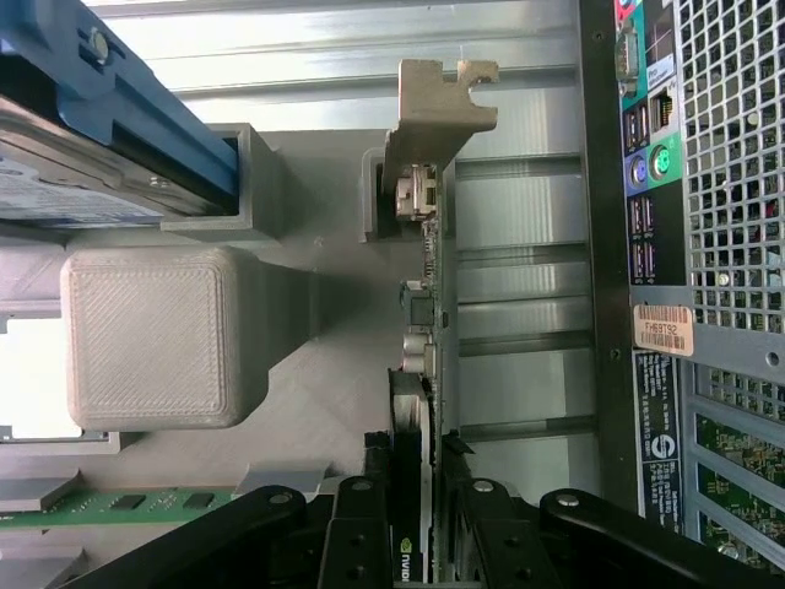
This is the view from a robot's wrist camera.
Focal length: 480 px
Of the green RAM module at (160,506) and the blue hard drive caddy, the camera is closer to the blue hard drive caddy.
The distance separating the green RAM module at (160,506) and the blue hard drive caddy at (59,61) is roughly 17.8 centimeters.
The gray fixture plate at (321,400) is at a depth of 21.4 centimeters.
